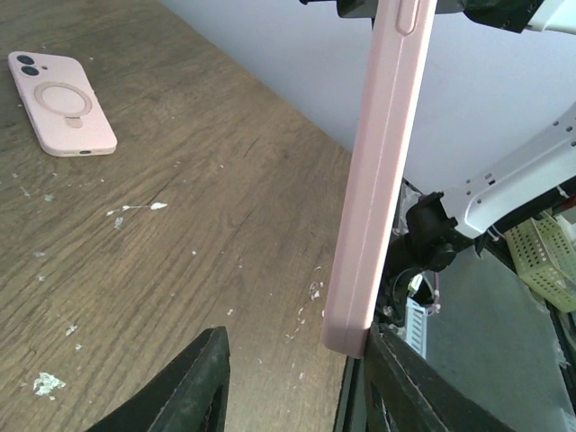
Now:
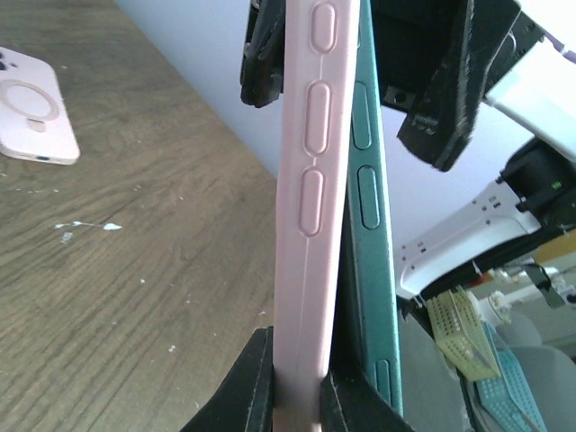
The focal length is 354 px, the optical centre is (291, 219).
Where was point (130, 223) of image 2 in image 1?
[174, 199]
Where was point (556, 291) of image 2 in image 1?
out of view
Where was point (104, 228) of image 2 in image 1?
[151, 208]
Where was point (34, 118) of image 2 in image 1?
[71, 115]
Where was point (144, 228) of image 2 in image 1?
[189, 201]
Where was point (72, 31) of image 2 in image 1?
[93, 19]
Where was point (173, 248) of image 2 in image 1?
[219, 217]
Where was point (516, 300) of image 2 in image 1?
out of view
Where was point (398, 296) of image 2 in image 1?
[463, 234]
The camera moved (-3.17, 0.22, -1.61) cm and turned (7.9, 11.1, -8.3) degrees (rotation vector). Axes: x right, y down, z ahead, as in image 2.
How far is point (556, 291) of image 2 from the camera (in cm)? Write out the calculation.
Match in image 1: out of view, so can't triangulate
Depth ≈ 81.6 cm
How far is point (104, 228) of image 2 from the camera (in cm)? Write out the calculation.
Match in image 1: (151, 208)
Lens distortion: small
Corrected for the turn = (151, 208) rotated by (-7.9, -11.1, 8.3) degrees = (64, 231)
Disparity in x = 64 - 104 = -40 px
Pixels from centre = 64 - 291 = -227 px
Depth = (focal length * move right - pixels from centre * move ahead) / disparity = (354 * (-3.17) - (-227) * (-1.61)) / (-40) = (-1122.18 - 365.47) / (-40) = -1487.65 / (-40) = 37.2 cm
